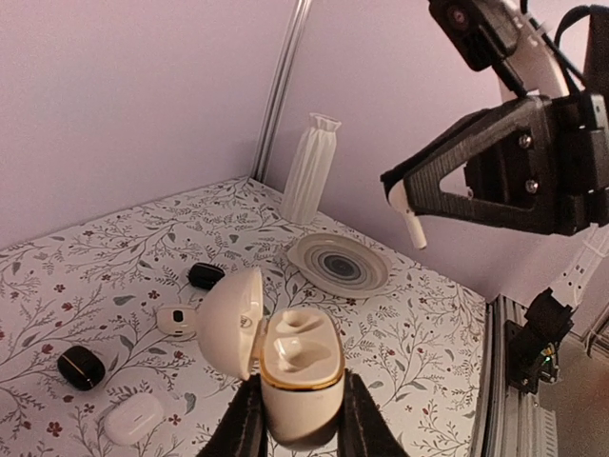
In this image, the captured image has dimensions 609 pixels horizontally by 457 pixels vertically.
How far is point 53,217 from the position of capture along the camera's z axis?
44.7 centimetres

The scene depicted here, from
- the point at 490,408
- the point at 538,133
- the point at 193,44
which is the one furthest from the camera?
the point at 193,44

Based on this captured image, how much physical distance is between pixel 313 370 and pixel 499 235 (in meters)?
0.745

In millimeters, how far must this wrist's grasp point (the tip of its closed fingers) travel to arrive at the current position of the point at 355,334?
397

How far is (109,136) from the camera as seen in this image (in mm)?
486

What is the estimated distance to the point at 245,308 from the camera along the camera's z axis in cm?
8.3

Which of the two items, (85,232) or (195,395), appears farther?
(85,232)

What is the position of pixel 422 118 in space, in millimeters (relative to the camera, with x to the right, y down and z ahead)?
(272, -237, 671)

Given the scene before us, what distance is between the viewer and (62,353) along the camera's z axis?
0.933 ft

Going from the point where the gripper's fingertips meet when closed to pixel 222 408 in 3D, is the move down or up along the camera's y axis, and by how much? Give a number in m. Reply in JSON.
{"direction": "down", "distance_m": 0.147}

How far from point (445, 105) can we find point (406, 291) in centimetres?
41.1

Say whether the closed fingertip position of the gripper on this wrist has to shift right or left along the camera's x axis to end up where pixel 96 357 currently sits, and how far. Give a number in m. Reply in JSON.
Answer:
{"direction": "left", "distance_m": 0.223}

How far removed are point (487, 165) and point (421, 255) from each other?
669 mm

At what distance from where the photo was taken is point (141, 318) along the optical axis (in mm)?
376

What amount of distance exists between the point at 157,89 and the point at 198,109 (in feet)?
0.401

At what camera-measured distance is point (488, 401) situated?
1.264 feet

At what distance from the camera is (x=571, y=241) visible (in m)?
0.567

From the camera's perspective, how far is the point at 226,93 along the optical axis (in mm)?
691

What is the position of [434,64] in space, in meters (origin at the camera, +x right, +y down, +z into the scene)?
(0.295, -0.354, 0.620)

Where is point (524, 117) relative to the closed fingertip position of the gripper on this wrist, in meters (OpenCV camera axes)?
(0.101, -0.100, 0.024)

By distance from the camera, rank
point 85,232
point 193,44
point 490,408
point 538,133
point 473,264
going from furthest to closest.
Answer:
point 473,264, point 193,44, point 85,232, point 490,408, point 538,133

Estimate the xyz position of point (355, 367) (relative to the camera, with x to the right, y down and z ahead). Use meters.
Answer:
(0.073, 0.194, 0.405)

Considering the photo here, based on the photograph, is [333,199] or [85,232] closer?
[85,232]

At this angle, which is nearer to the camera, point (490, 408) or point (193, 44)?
point (490, 408)

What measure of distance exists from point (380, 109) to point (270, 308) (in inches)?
20.44

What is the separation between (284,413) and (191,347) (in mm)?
340

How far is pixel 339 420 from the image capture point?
0.235 feet
